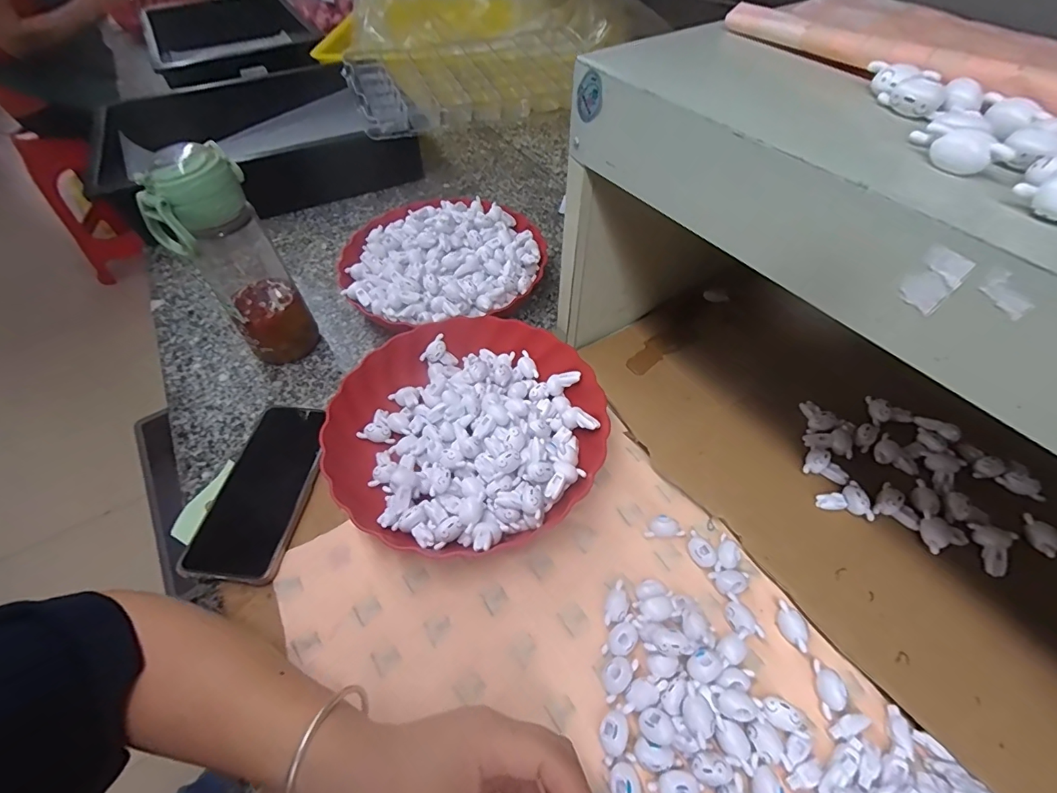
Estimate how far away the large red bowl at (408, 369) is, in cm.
43.6
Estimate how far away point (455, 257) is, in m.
0.539
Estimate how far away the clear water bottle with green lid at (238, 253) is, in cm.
45.6
